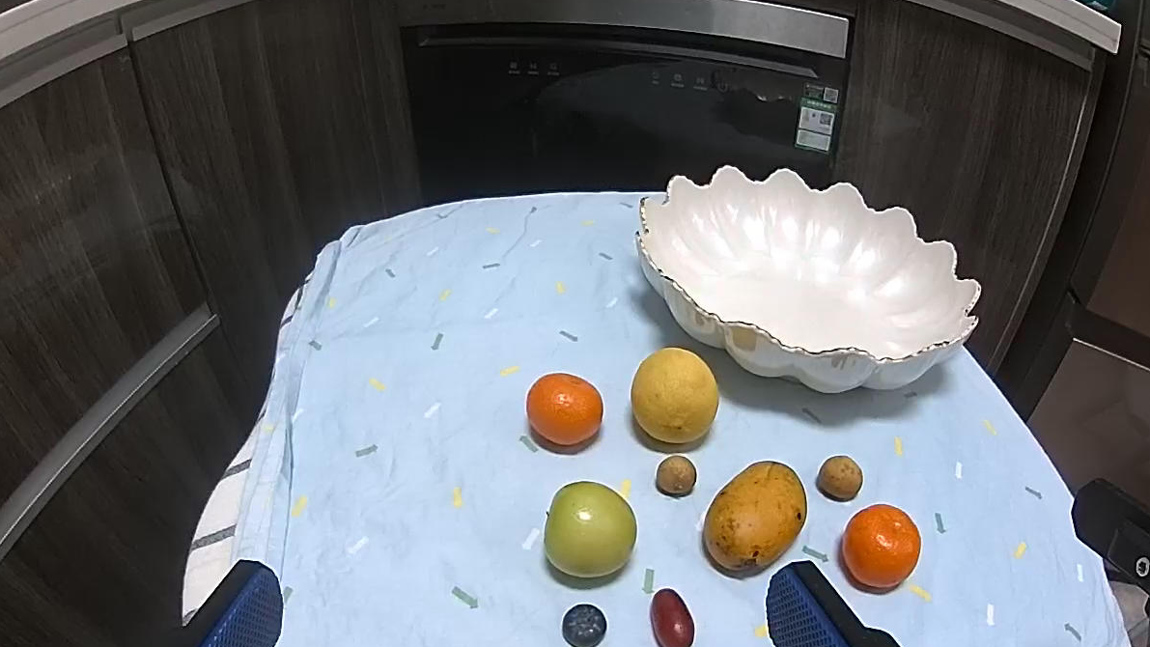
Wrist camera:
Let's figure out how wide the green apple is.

4.4 centimetres.

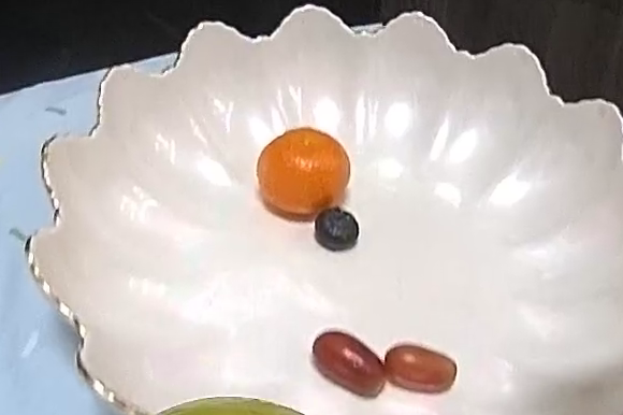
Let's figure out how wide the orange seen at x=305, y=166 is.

4.5 centimetres.

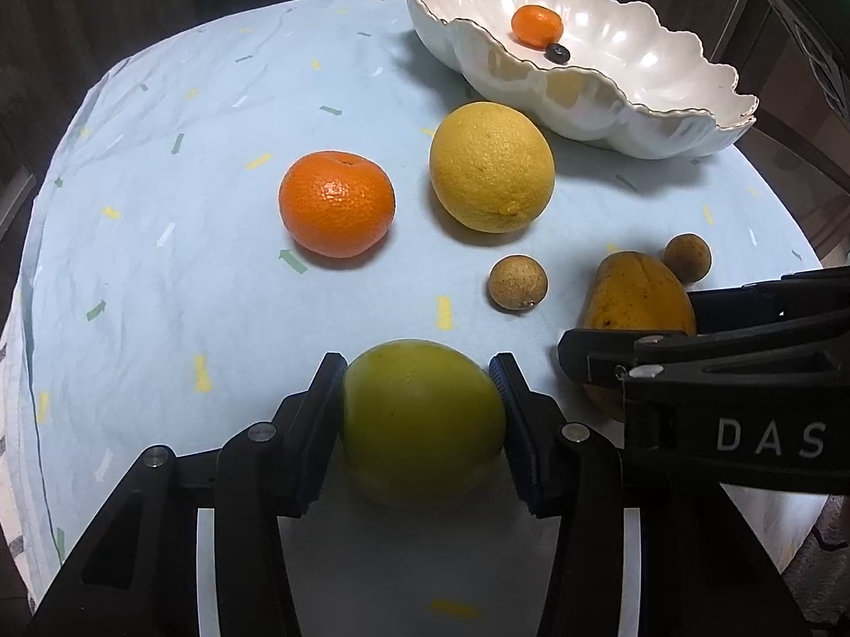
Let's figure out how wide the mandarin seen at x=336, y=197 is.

4.5 centimetres.

